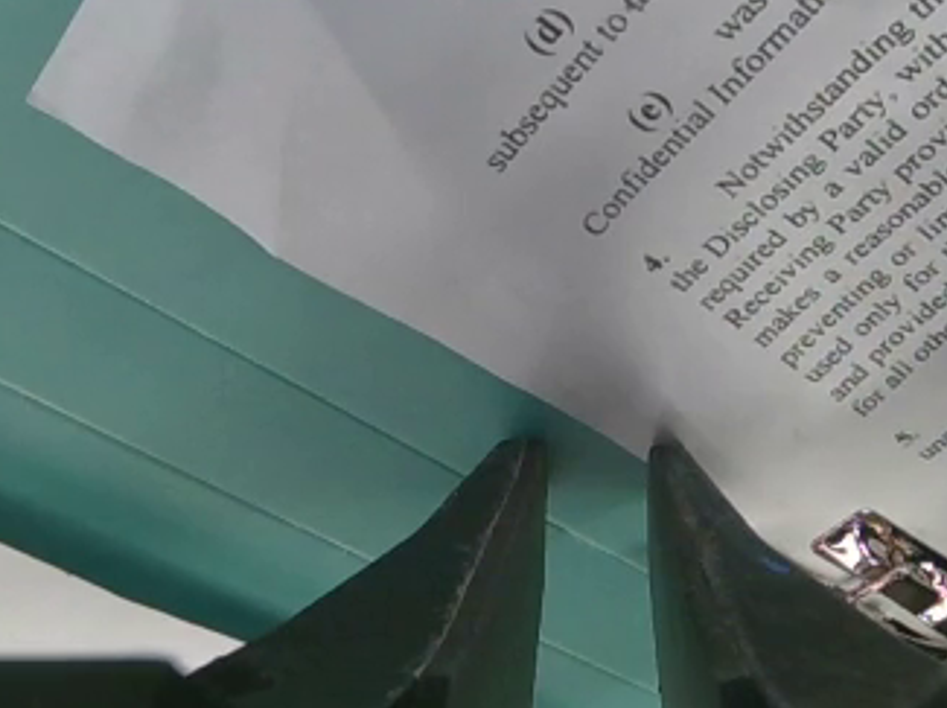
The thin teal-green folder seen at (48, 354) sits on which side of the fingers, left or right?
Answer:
left
